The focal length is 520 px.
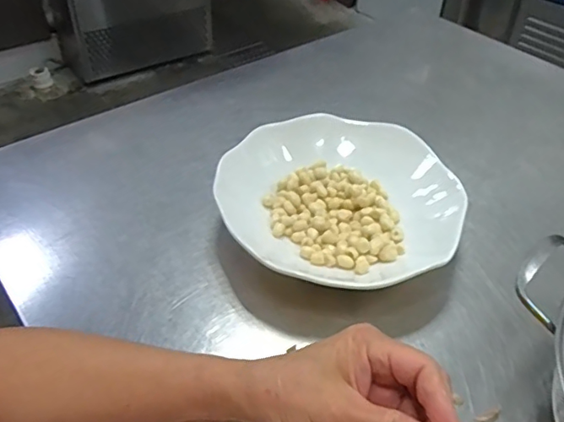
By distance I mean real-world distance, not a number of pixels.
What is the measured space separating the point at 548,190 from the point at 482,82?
0.214 m

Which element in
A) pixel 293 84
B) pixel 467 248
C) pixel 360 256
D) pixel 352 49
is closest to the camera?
pixel 360 256

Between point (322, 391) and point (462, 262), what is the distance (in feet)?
0.834

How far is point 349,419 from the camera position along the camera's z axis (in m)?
0.282

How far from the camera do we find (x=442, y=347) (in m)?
0.422

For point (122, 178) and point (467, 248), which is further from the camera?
point (122, 178)

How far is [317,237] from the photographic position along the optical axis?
475 mm

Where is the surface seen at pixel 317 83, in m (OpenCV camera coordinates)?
(0.048, -0.175, 0.721)

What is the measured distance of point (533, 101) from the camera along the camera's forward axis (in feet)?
2.257

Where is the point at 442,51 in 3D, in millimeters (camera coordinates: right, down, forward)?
(234, -232, 762)

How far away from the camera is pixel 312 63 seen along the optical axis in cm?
76.5

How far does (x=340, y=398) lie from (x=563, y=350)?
16.1cm

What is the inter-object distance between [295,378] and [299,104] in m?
0.445

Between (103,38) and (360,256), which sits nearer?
(360,256)

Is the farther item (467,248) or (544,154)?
(544,154)

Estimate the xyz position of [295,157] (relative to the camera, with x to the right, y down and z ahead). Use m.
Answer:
(0.014, -0.056, 0.544)

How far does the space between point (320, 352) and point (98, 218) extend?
415 millimetres

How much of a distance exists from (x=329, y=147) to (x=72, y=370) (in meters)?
0.332

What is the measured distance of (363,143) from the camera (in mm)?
554

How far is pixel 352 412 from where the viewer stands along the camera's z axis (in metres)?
0.283

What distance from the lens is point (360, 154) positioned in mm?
553

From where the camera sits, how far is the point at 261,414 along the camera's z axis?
0.973ft

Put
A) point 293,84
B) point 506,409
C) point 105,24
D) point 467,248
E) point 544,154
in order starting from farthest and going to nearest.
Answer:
1. point 105,24
2. point 293,84
3. point 544,154
4. point 467,248
5. point 506,409
